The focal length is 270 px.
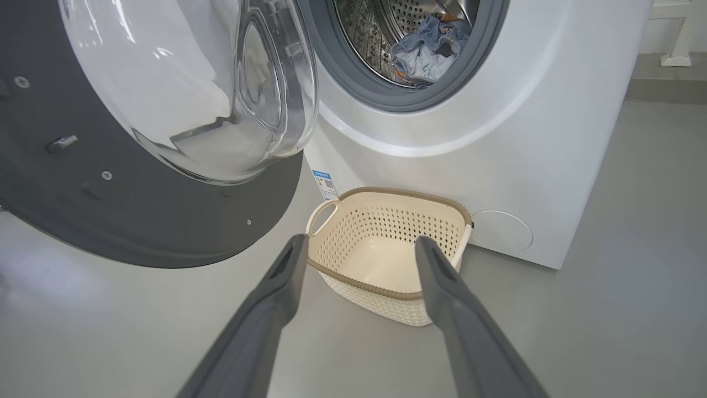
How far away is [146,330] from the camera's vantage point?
613 mm

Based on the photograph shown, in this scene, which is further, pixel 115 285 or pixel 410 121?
pixel 115 285

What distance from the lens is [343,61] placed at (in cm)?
48.9

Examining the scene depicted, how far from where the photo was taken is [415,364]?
1.378 feet

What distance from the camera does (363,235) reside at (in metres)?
0.64

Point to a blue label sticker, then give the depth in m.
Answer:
(326, 185), 0.730 m

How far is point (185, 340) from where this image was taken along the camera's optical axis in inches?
22.21

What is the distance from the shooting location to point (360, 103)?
19.71 inches

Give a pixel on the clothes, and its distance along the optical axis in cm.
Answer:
[428, 50], 47.5 cm

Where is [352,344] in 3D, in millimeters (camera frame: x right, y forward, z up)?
(0, 470, -254)

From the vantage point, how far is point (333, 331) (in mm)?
496

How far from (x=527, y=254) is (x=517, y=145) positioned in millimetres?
220

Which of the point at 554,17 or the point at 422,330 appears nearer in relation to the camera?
the point at 554,17

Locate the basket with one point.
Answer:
(387, 304)

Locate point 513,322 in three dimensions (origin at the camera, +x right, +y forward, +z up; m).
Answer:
(0.258, 0.432, -0.201)

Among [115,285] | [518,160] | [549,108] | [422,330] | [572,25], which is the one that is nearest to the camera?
[572,25]

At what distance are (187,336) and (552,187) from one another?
72.9 cm

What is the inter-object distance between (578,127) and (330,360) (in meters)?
0.49

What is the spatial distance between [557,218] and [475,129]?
18.0 centimetres

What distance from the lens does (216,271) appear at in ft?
2.31
